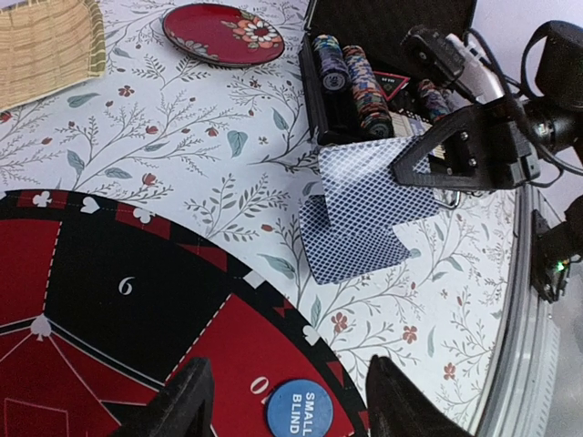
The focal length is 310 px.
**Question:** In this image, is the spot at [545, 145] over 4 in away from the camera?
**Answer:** Yes.

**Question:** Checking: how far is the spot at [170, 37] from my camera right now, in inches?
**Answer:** 11.7 in.

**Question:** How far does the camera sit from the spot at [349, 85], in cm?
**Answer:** 35.1 cm.

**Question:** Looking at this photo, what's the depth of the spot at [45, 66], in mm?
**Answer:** 216 mm.

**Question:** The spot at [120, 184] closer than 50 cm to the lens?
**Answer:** Yes.

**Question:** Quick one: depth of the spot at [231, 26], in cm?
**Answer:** 36.5 cm.

